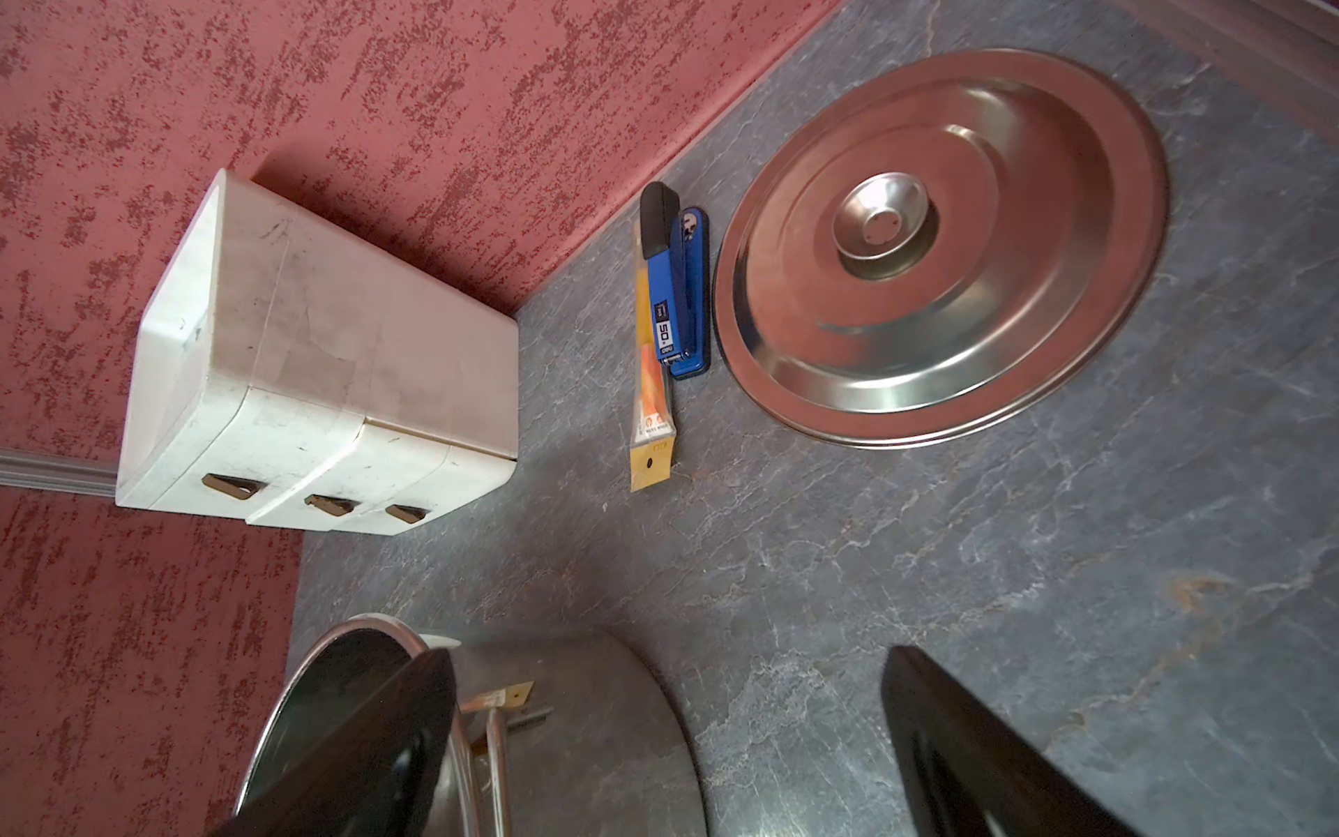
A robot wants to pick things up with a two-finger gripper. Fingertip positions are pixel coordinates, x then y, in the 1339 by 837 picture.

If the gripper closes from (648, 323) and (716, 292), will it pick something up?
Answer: Yes

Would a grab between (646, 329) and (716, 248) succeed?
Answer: Yes

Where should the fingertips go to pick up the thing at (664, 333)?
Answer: [[630, 352], [714, 322]]

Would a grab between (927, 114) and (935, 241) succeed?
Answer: No

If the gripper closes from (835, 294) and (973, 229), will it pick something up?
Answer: No

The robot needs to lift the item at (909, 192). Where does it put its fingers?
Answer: [[822, 254], [956, 196]]

